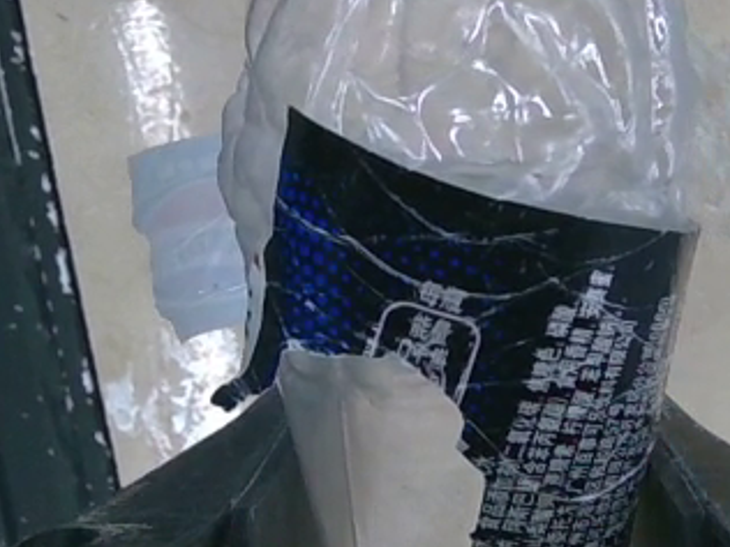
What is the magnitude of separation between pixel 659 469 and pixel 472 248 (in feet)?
0.133

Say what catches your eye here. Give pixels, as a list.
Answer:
- clear bottle (467, 271)

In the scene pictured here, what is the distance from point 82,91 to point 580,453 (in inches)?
13.58

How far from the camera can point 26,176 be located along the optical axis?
15.09 inches

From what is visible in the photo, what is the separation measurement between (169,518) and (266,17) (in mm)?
46

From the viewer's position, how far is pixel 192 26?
0.386 metres

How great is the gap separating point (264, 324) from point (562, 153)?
31mm

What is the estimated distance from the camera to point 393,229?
0.243 ft

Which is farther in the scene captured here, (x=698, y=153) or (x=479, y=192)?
(x=698, y=153)

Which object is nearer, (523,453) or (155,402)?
(523,453)

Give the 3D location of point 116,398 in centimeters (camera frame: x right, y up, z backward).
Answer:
(-9.8, -5.0, -38.1)

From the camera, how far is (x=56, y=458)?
0.378m

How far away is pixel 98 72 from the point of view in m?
0.387

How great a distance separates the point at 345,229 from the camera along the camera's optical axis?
7.6 centimetres

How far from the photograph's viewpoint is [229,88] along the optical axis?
384 mm

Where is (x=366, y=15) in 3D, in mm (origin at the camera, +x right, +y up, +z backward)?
(0, 22, -76)

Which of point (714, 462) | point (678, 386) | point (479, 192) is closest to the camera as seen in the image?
point (479, 192)

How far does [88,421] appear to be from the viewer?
1.244 feet
